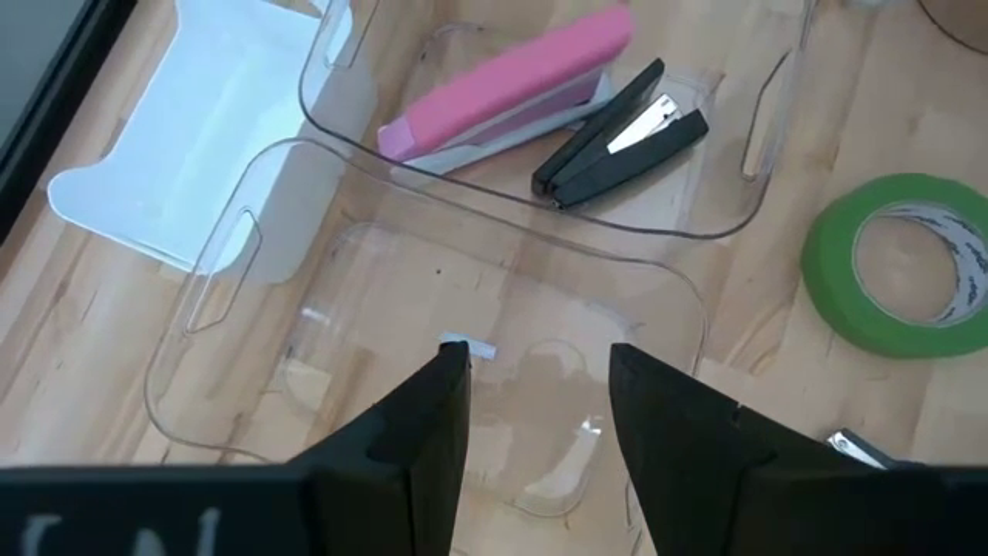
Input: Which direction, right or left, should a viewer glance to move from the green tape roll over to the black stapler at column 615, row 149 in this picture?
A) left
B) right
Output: A
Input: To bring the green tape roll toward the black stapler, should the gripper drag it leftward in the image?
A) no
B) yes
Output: B
